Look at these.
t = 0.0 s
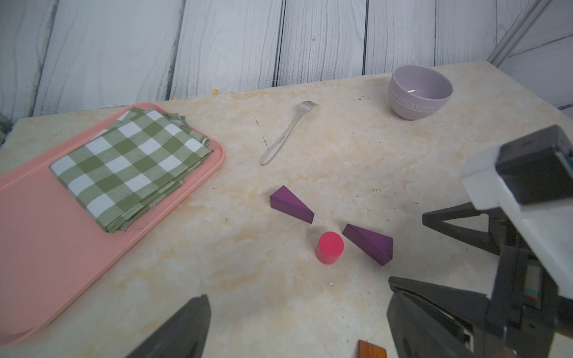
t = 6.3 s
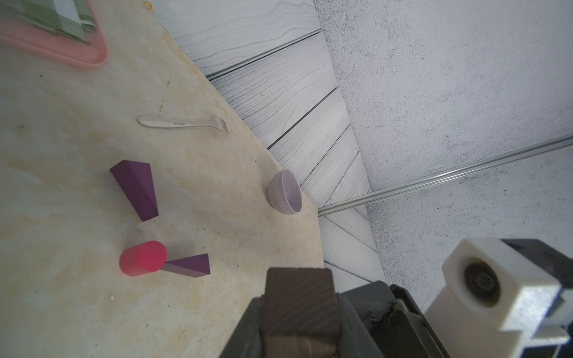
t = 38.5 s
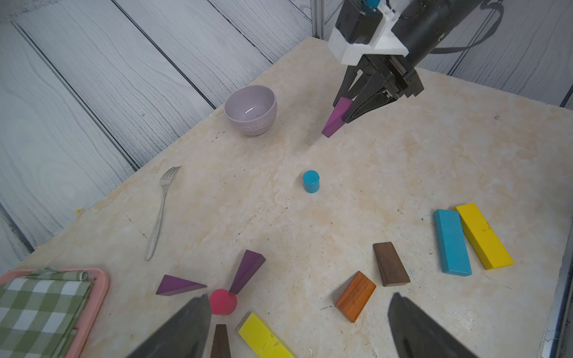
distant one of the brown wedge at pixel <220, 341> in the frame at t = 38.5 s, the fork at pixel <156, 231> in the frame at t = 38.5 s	fork
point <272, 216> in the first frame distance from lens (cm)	28.2
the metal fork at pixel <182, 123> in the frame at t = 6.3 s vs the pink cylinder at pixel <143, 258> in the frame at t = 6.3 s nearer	pink cylinder
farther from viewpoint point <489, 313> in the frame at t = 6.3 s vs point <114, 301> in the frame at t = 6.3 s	point <114, 301> in the frame at t = 6.3 s
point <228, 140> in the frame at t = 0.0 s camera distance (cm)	35.4
